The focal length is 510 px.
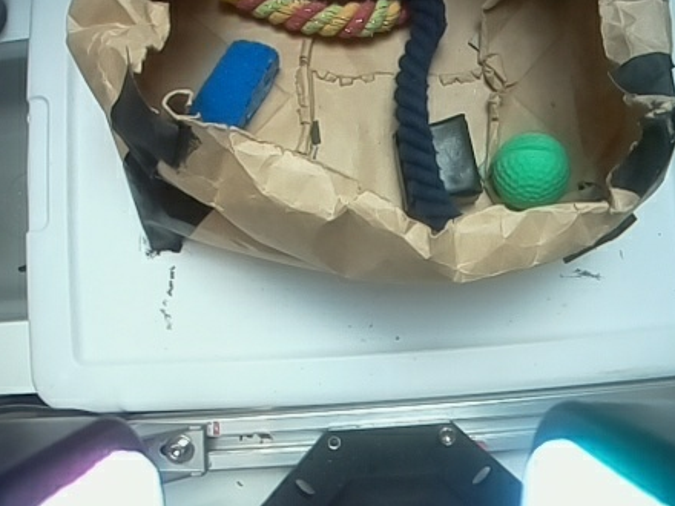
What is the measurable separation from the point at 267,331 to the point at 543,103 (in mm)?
211

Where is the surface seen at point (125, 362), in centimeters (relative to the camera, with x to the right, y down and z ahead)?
(-12.6, 6.5, 29.2)

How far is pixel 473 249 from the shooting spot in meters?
0.20

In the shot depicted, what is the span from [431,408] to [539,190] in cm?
13.7

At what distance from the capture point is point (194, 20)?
303mm

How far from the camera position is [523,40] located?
30.3 centimetres

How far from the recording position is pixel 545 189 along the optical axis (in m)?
0.27

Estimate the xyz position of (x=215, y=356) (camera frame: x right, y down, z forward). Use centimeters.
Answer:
(-7.1, 6.1, 29.3)

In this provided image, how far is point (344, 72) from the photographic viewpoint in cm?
30.4

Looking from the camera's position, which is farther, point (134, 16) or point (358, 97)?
point (358, 97)

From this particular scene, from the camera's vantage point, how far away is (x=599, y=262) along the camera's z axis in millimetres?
304

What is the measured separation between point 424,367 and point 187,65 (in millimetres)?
227

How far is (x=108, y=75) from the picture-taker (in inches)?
7.73

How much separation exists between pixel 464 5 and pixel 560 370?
22.6cm

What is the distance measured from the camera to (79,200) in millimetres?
302

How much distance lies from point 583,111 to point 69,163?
309 mm

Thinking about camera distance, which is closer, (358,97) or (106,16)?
(106,16)

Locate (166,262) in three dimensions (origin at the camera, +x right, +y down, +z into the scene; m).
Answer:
(-0.102, 0.006, 0.299)

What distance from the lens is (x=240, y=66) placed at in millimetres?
284

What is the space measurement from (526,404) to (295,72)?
0.24 meters

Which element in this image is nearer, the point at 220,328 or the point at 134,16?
the point at 134,16
